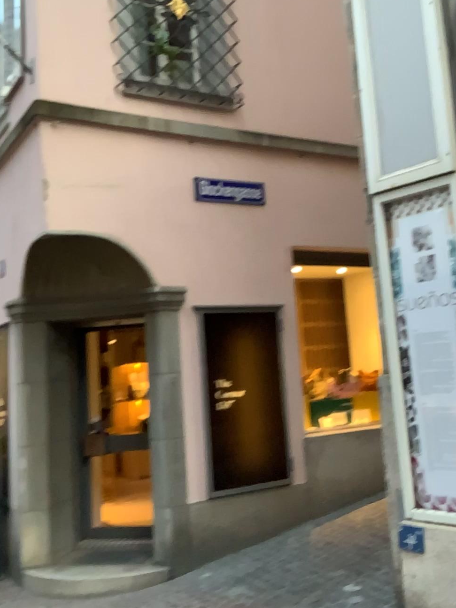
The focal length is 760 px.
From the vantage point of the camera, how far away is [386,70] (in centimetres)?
376

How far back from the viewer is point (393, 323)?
3.77 m

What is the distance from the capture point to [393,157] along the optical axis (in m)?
3.75

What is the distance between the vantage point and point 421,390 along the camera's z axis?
365 cm

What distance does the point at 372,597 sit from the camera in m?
4.81

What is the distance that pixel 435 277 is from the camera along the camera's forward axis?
11.8 feet

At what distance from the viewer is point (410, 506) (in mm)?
3685
